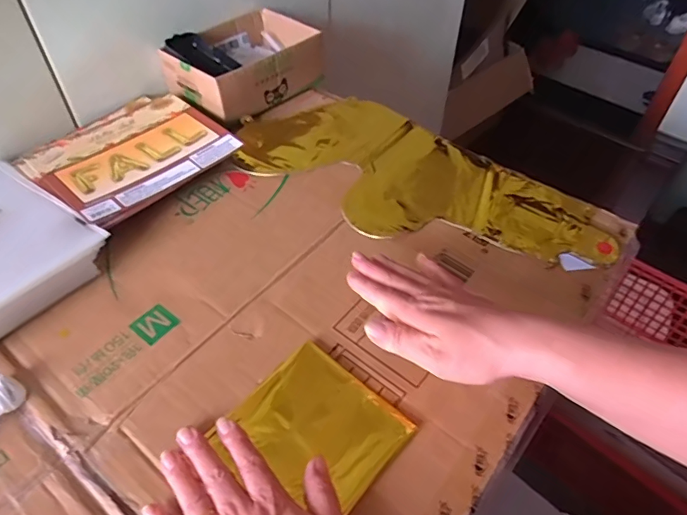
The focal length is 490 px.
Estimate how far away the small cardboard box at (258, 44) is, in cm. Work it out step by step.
Opposite edges: (172, 93), (320, 32)
Physical span ≈ 21.9 cm
Span in the image = √((320 - 172)² + (93 - 32)²) = 160 px
Distance = focal length · physical span / span in the image = 490 · 21.9 / 160 = 67.1 cm
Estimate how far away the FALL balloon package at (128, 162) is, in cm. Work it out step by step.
Opposite edges: (13, 165), (241, 143)
Physical span ≈ 26.6 cm
Span in the image = √((241 - 13)² + (165 - 143)²) = 229 px
Distance = focal length · physical span / span in the image = 490 · 26.6 / 229 = 56.9 cm
